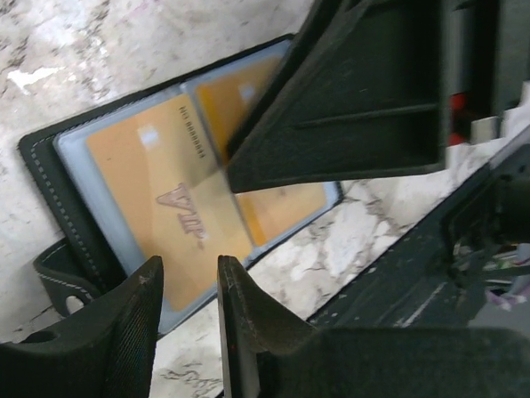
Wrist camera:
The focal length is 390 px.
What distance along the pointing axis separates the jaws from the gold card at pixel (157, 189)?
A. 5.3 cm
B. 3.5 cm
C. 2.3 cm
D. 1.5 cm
B
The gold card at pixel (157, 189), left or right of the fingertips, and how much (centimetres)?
left by 1.5 cm
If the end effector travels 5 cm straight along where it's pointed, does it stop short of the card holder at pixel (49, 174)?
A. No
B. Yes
A
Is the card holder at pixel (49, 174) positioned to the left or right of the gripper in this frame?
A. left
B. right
A
